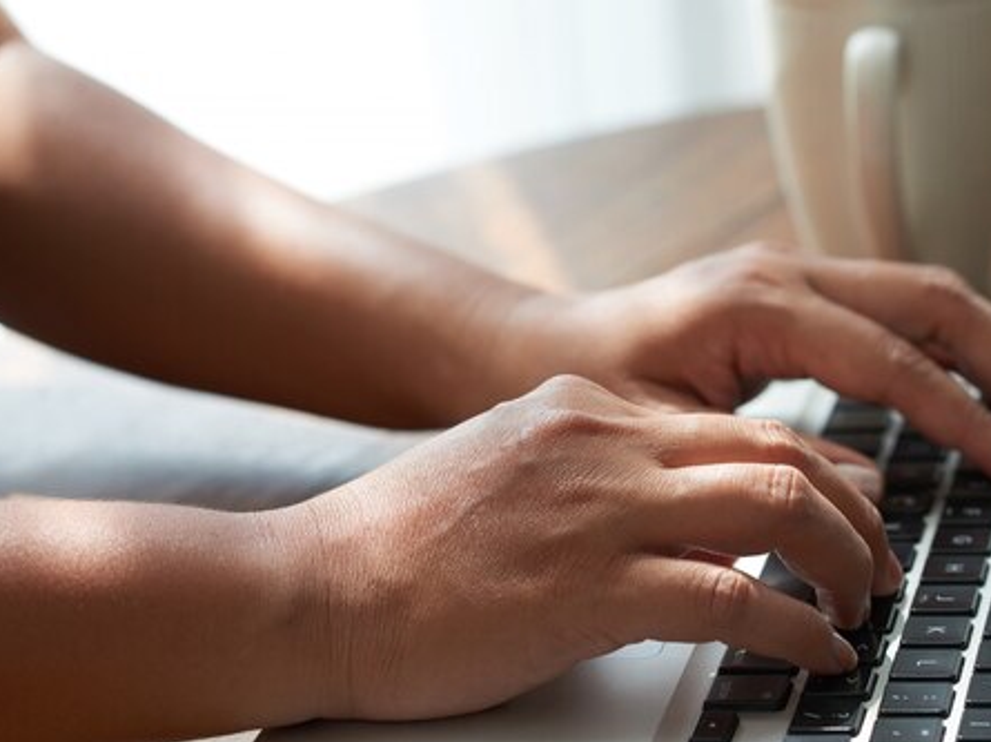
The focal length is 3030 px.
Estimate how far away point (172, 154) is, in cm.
94.8
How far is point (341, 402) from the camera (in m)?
0.930
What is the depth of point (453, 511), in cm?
72.5
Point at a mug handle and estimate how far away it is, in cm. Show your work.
Location: (874, 137)
Endpoints: (867, 27), (880, 257)
Apparent size = √((880 - 867)² + (257 - 27)²) = 230 px
True size ≈ 7.3 cm
Distance from the camera = focal length × true size / apparent size = 3030 × 7.3 / 230 = 96.2 cm
